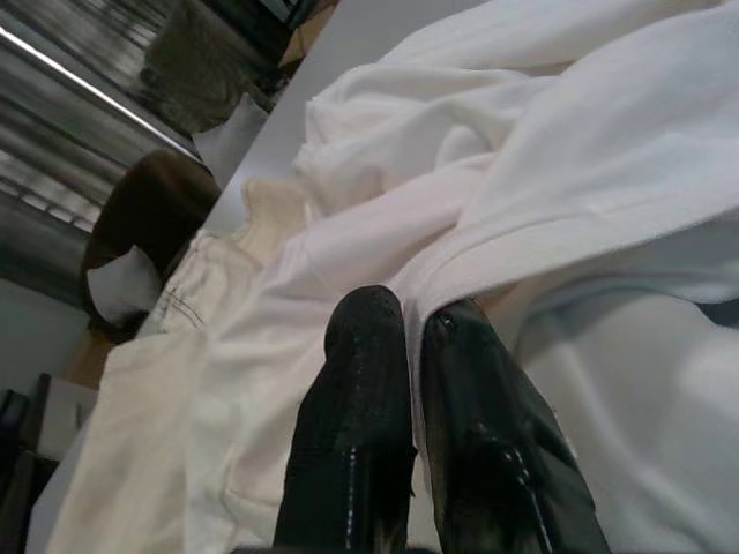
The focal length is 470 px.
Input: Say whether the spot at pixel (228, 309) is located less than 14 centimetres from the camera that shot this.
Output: nope
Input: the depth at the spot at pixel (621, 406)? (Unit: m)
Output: 0.095 metres
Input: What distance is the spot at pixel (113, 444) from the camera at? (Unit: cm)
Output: 29.3 centimetres
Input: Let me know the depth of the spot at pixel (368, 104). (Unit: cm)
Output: 25.3 centimetres
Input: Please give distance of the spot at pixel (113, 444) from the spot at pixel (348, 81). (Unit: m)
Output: 0.266 metres
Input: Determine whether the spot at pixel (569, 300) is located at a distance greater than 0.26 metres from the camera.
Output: nope
